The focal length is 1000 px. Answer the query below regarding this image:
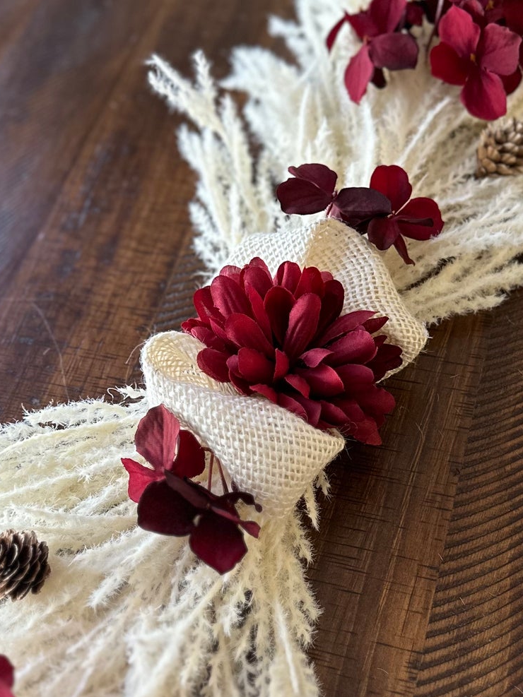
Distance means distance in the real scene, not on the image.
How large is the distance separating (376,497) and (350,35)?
1.25ft

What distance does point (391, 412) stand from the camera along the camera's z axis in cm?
60

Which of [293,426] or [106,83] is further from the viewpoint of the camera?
[106,83]

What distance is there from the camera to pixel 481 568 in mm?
535

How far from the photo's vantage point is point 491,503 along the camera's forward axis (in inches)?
22.1

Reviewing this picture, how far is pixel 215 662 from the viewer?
1.65 ft

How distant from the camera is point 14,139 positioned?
0.79 m

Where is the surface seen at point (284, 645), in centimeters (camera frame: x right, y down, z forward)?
(1, 15, 51)

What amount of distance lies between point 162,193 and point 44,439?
231 mm

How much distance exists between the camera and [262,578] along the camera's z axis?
0.53 meters

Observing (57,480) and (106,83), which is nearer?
(57,480)

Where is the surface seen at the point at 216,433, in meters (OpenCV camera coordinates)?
(-0.02, 0.05, 0.53)

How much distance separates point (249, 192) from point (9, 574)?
32 cm

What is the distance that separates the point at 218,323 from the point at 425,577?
0.18m

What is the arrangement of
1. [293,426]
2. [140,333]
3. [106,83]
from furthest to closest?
[106,83], [140,333], [293,426]

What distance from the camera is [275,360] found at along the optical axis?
1.76 ft

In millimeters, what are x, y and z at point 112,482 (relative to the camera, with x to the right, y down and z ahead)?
(-86, 78, 575)

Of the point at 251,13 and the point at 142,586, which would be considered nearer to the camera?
the point at 142,586

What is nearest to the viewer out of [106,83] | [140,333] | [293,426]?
[293,426]

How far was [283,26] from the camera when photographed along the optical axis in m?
0.82

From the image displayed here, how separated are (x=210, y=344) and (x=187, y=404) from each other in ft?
0.13

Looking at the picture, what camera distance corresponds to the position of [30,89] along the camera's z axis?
2.69ft

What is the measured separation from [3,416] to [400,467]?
246mm
